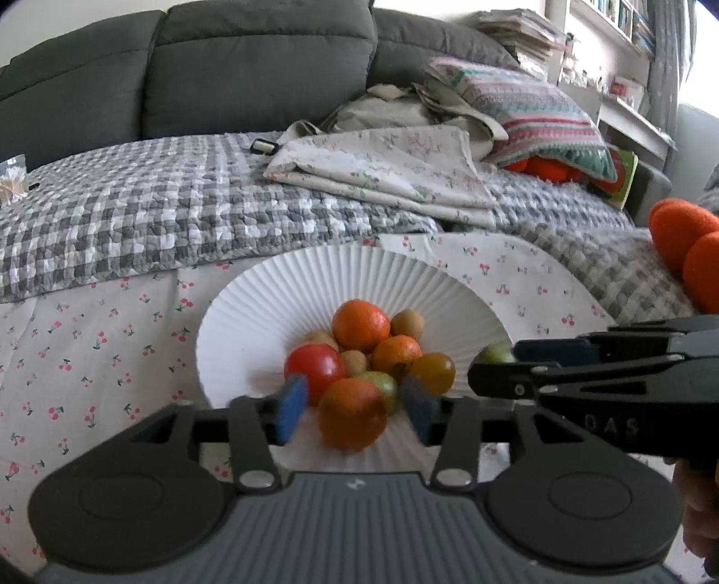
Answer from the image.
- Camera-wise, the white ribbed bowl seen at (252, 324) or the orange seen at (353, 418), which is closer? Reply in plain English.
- In the depth comparison of the white ribbed bowl seen at (252, 324) and the orange seen at (353, 418), the closer one is the orange.
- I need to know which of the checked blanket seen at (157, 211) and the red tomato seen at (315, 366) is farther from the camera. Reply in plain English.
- Looking at the checked blanket seen at (157, 211) and the red tomato seen at (315, 366), the one further back is the checked blanket.
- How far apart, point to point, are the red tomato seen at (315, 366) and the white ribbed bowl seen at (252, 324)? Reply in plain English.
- A string stretched from the red tomato seen at (315, 366) to the white ribbed bowl seen at (252, 324) would measure 3 inches.
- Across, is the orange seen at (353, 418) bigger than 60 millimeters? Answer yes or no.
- no
